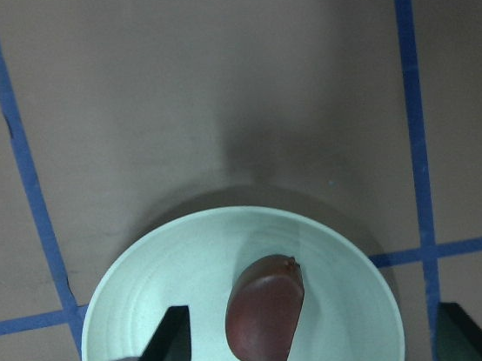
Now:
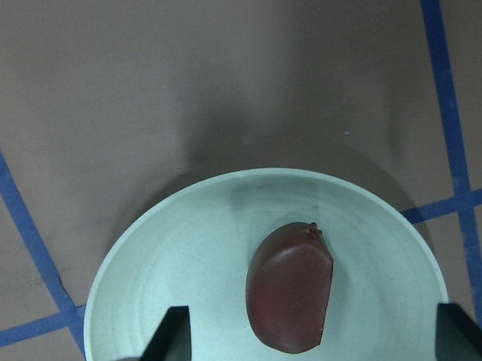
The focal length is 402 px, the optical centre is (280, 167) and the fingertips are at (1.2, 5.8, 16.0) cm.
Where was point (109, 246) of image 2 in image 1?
[115, 256]
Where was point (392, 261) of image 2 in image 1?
[359, 298]
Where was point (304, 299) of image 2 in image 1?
[276, 323]
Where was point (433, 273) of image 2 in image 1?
[393, 313]
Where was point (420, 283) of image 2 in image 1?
[381, 320]
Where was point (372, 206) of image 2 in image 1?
[345, 248]
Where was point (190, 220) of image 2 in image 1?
[186, 242]
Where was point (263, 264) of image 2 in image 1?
[244, 287]
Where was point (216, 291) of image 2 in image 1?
[201, 307]
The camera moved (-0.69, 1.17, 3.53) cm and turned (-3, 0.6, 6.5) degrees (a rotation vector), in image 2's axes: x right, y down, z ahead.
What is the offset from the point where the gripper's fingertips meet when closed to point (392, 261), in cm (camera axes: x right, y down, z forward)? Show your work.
In image 1: (359, 298)
Lens distortion: small
Without the rotation = (359, 298) rotated by (3, -0.6, -6.5) degrees = (366, 266)
Shift in x = 366 - 392 = -26 px
Pixels from centre = 366 - 280 = 86 px
Depth = (focal length * move right - pixels from centre * move ahead) / shift = (402 * (-0.69) - 86 * 3.53) / (-26) = (-277.38 - 303.58) / (-26) = -580.96 / (-26) = 22.3 cm
Right of the camera = (x - centre x) * depth / focal length = (392 - 280) * 22.3 / 402 = 6.2 cm
Down from the camera = (y - centre y) * depth / focal length = (261 - 167) * 22.3 / 402 = 5.2 cm
From the fingertips = (right, down, depth) - fingertips = (6.2, 5.2, 22.3) - (1.2, 5.8, 16.0) = (5.0, -0.6, 6.3) cm
Would the fingertips close on that exact spot? no
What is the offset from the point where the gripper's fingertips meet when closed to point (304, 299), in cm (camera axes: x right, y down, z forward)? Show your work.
In image 1: (276, 323)
Lens distortion: small
Without the rotation = (276, 323) rotated by (3, -0.6, -6.5) degrees = (288, 299)
Shift in x = 288 - 304 = -16 px
Pixels from centre = 288 - 280 = 8 px
Depth = (focal length * move right - pixels from centre * move ahead) / shift = (402 * (-0.69) - 8 * 3.53) / (-16) = (-277.38 - 28.24) / (-16) = -305.62 / (-16) = 19.1 cm
Right of the camera = (x - centre x) * depth / focal length = (304 - 280) * 19.1 / 402 = 1.1 cm
Down from the camera = (y - centre y) * depth / focal length = (299 - 167) * 19.1 / 402 = 6.3 cm
From the fingertips = (right, down, depth) - fingertips = (1.1, 6.3, 19.1) - (1.2, 5.8, 16.0) = (-0.1, 0.5, 3.1) cm
Would the fingertips close on that exact spot? no
